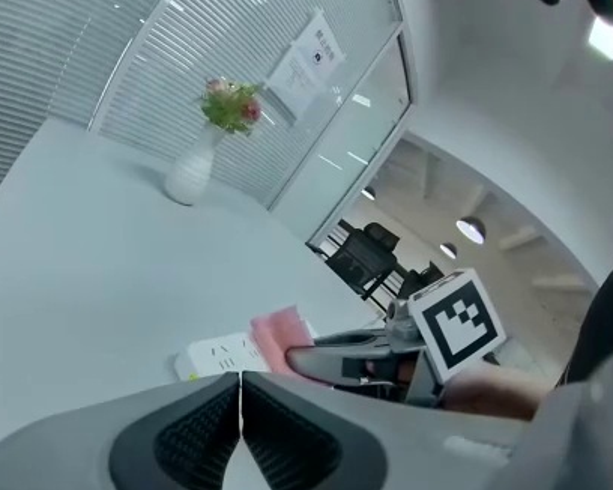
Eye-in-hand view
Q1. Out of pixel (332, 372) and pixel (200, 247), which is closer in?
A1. Pixel (332, 372).

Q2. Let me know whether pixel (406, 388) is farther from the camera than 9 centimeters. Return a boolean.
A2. True

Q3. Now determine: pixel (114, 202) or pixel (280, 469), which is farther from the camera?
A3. Pixel (114, 202).

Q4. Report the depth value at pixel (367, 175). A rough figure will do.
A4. About 232 centimeters.

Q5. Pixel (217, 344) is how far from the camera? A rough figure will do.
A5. About 18 centimeters.

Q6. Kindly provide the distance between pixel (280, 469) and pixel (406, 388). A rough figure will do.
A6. About 15 centimeters.

